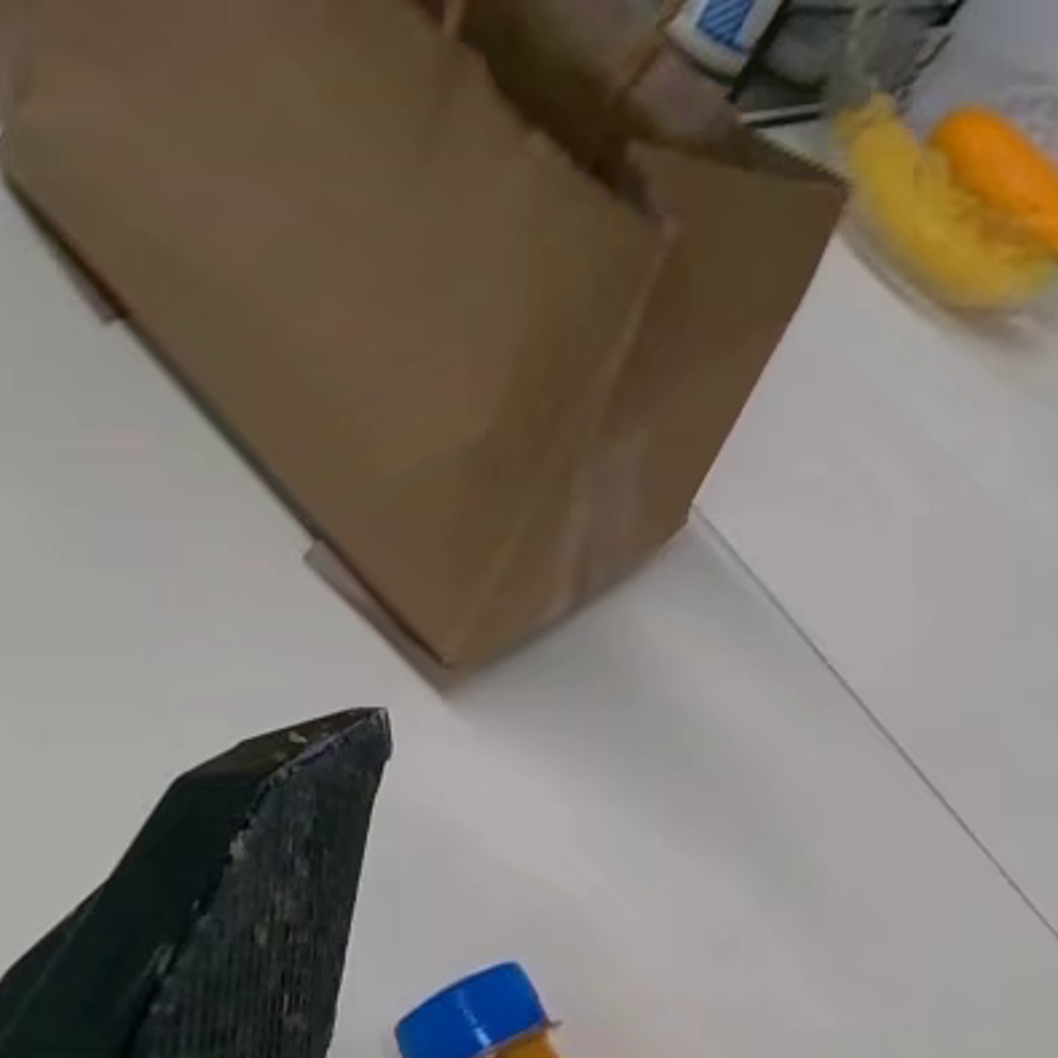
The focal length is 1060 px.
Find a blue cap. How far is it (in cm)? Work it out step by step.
Location: (464, 1024)
Endpoints: (447, 989), (485, 1057)
Apparent size = sqrt((485 - 447)^2 + (1057 - 989)^2) = 78 px
Physical size ≈ 1.4 cm
Distance from the camera = focal length * physical size / apparent size = 1060 * 1.4 / 78 = 19.0 cm
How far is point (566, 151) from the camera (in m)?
0.202
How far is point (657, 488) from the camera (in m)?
0.293
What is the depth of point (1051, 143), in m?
0.632
